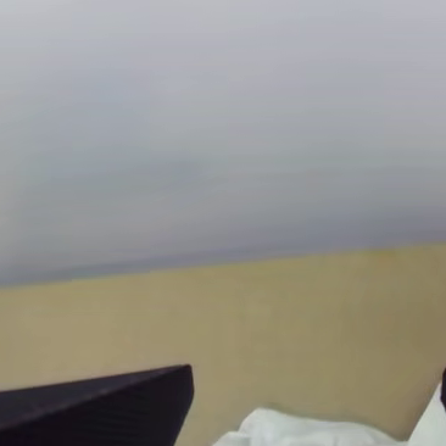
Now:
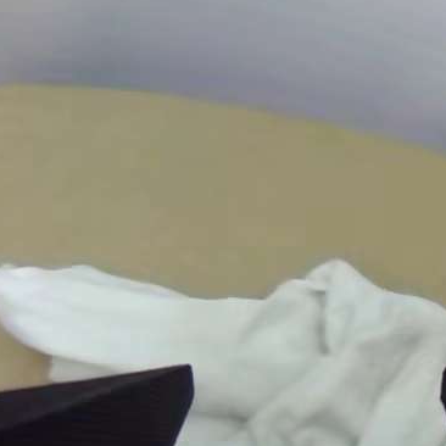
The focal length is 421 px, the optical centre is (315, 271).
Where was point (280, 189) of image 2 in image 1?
[220, 349]
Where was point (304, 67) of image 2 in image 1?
[227, 214]
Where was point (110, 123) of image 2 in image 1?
[79, 319]
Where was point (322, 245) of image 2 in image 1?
[259, 393]
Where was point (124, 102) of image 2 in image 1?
[87, 294]
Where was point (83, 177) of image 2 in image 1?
[69, 374]
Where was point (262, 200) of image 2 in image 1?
[206, 364]
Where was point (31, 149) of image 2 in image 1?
[25, 355]
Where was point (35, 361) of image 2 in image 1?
out of view
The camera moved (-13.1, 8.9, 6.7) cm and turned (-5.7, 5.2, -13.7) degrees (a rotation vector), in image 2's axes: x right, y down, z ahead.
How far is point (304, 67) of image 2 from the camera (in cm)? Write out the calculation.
In image 1: (227, 214)
Lens distortion: too large to triangulate
Depth by eye ≈ 48.6 cm
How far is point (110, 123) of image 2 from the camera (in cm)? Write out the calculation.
In image 1: (79, 319)
Lens distortion: too large to triangulate
Depth by eye ≈ 37.3 cm
